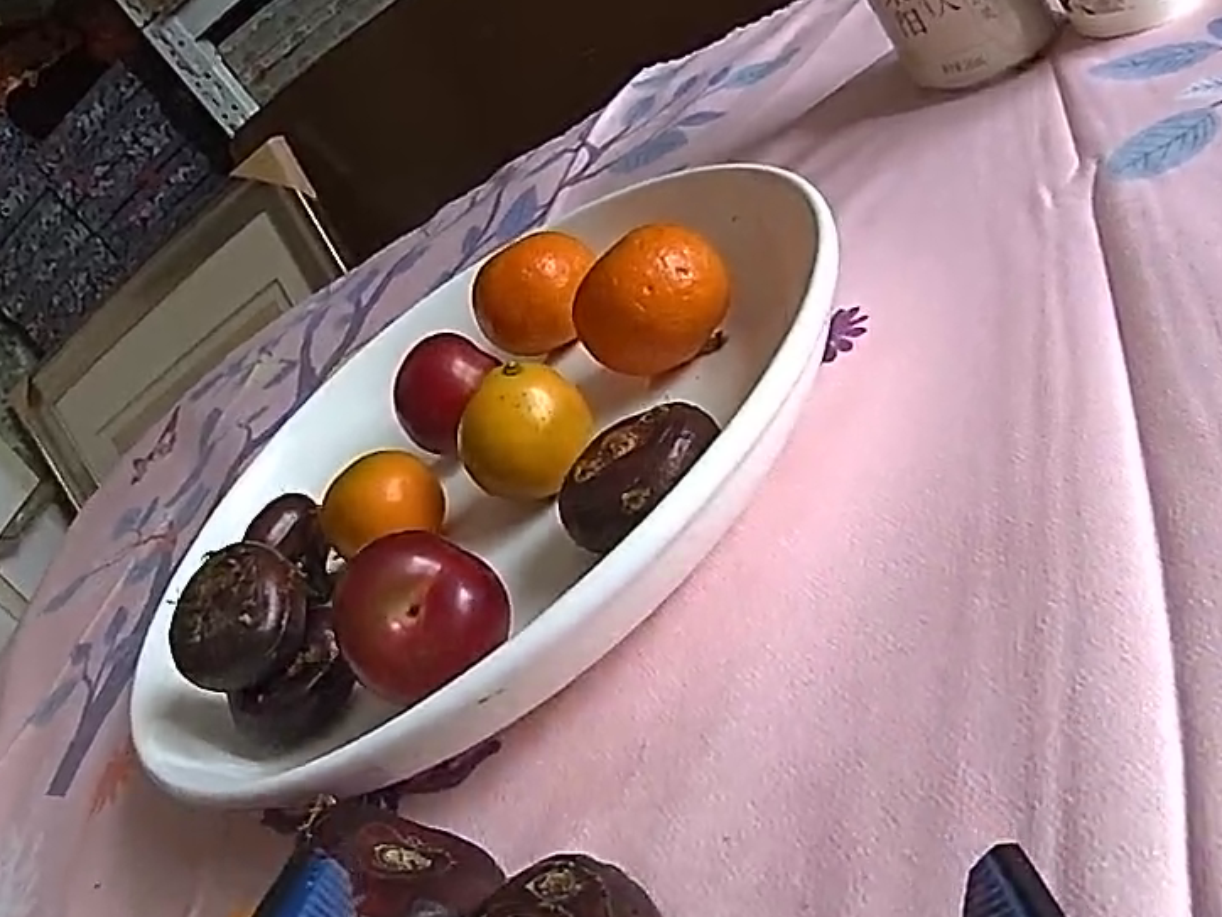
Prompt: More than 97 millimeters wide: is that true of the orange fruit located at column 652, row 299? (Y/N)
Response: N

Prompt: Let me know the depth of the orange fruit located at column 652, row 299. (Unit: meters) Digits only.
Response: 0.274

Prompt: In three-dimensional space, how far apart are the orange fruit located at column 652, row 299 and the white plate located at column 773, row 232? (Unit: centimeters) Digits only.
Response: 4.8

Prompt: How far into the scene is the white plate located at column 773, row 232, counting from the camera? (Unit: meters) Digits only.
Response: 0.292

